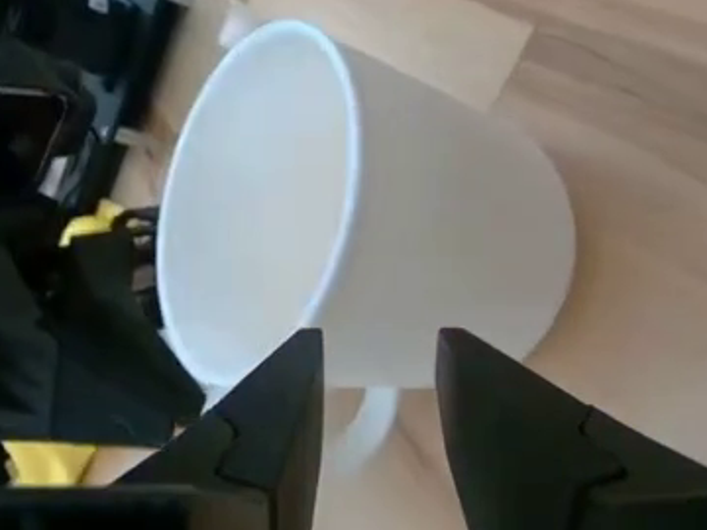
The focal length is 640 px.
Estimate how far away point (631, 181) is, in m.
0.171
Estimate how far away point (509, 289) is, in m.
0.160
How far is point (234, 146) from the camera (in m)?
0.178
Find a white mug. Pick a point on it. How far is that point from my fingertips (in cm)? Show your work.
Where the fingertips would meet: pixel (391, 352), depth ≈ 10.9 cm
White mug: pixel (366, 218), depth ≈ 12.4 cm
Forward = object depth − fingertip depth = 12.4 − 10.9 = 1.5 cm
Right of the fingertips ≈ -0.3 cm
Down from the fingertips ≈ -2.3 cm
Distance = √(forward² + right² + down²) = √(1.5² + (-0.3)² + (-2.3)²) = 2.8 cm
